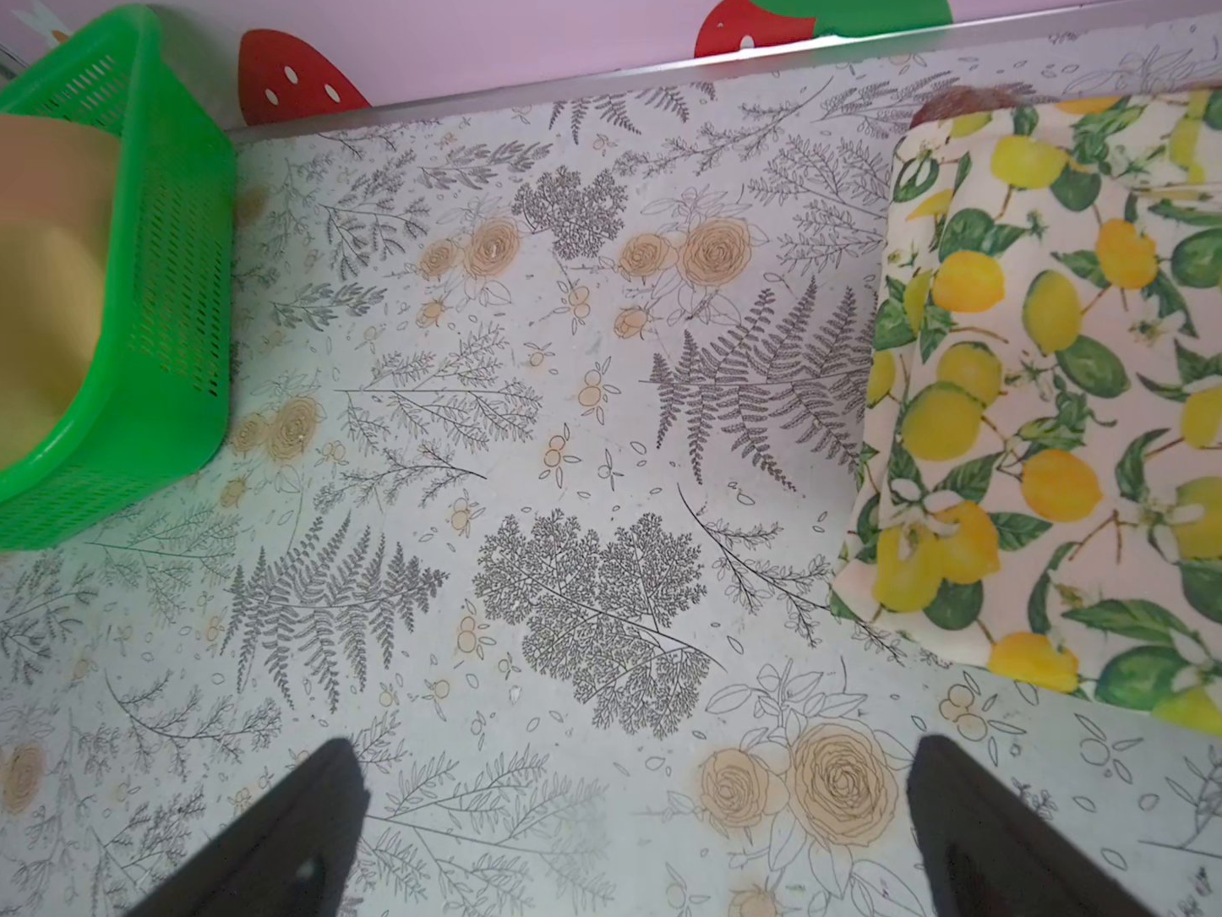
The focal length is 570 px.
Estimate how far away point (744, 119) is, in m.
0.327
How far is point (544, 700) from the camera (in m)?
0.265
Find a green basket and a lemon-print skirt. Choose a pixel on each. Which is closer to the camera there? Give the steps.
Green basket: pixel (136, 435), depth: about 33.4 cm
Lemon-print skirt: pixel (1156, 516), depth: about 16.5 cm
Compare the depths: 16.5 < 33.4
Answer: lemon-print skirt
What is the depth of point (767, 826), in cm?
22.0
